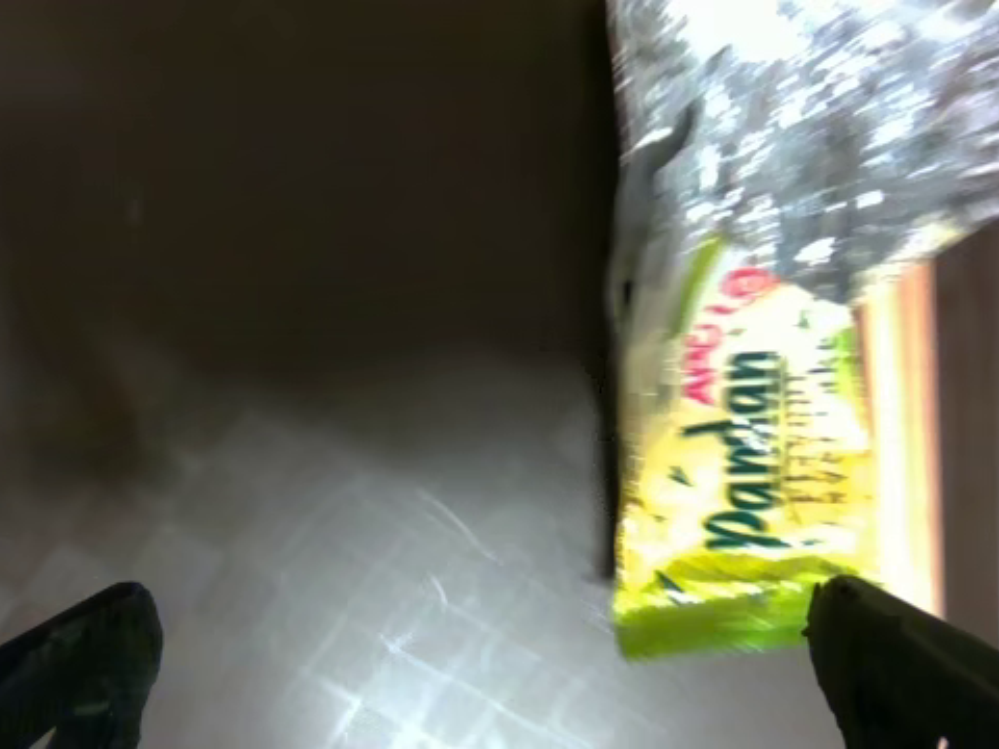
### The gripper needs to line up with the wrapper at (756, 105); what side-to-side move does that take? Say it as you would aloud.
forty-eight millimetres to the right

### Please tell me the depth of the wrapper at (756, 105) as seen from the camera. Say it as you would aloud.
one hundred eighteen millimetres

